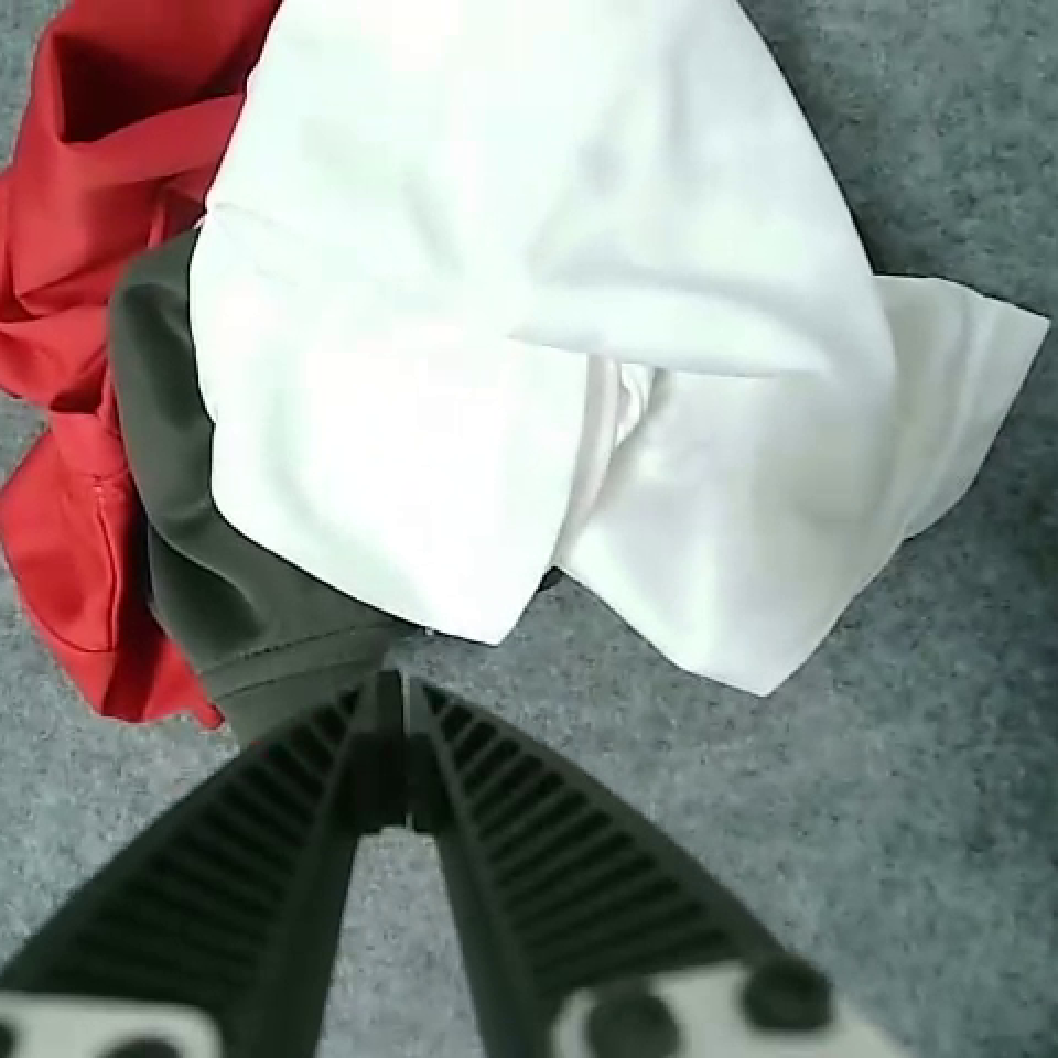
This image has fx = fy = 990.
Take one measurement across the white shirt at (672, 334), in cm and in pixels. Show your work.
Actual span ~ 20.1 cm
Edges: (197, 246), (1012, 397)
Span in the image = sqrt((1012 - 197)**2 + (397 - 246)**2) = 829 px
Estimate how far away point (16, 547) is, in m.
0.28
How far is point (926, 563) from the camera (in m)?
0.27
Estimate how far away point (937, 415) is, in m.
0.24
